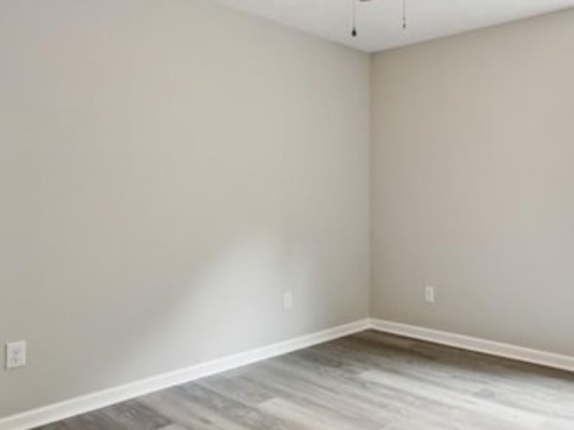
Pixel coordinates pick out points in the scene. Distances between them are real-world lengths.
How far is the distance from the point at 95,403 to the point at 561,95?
3488 millimetres

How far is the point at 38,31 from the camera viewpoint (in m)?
3.08

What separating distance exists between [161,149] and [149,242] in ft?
1.91

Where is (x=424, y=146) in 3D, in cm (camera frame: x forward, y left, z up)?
(438, -115, 57)

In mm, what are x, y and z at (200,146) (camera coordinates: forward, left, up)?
(3740, 545, 459)

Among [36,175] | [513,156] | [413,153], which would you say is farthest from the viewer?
[413,153]

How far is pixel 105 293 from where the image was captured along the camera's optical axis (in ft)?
11.0

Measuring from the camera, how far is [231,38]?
3.86 metres

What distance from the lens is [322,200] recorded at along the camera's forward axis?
177 inches

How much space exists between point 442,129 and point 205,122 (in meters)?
1.85

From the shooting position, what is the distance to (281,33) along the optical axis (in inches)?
163

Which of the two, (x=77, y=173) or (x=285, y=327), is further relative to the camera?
(x=285, y=327)

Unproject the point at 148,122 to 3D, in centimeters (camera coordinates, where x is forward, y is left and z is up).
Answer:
(350, 82, 57)

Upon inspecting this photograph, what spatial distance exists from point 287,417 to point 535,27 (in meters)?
3.05

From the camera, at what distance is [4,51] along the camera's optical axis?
2.99 metres

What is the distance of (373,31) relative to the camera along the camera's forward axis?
4172 millimetres

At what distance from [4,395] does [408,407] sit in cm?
209

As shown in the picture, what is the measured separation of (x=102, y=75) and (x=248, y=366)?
82.7 inches

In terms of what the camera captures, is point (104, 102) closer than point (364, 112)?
Yes

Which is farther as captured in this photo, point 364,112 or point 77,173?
point 364,112

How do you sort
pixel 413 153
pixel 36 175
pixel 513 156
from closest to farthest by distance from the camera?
1. pixel 36 175
2. pixel 513 156
3. pixel 413 153

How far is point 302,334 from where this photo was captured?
4358 mm

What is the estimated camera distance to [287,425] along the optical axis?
291 cm
